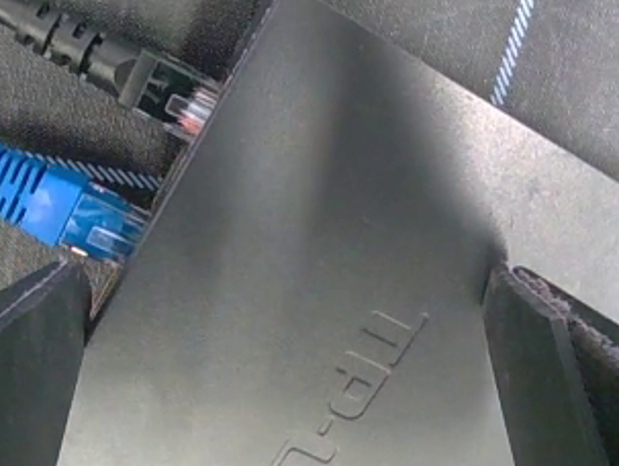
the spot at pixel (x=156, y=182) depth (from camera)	16.3 cm
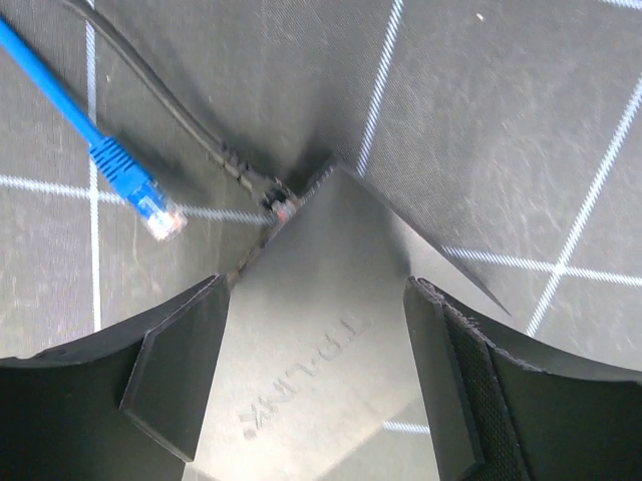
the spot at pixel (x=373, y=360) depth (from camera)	16.9 cm
